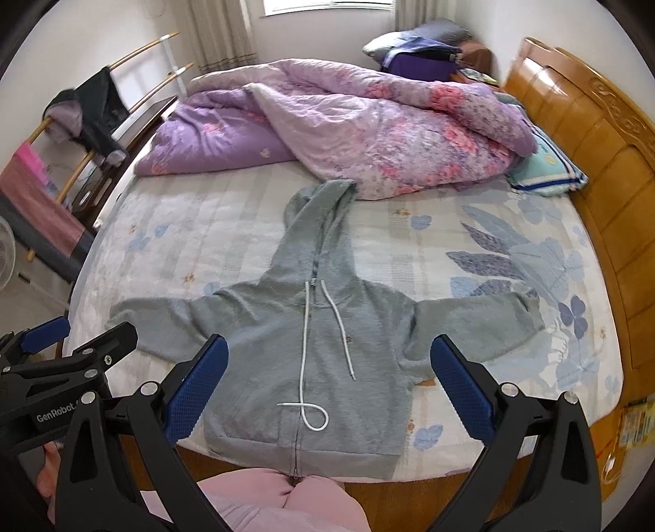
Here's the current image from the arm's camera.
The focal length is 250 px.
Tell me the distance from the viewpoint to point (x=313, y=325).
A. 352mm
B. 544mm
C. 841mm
B
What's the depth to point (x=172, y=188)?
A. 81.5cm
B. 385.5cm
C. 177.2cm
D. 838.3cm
A
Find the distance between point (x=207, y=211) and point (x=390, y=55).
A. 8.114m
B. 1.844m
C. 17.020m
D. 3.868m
B
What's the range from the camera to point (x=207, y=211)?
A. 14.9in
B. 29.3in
B
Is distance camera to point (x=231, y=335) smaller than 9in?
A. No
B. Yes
A
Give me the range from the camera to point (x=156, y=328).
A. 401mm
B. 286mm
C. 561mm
C
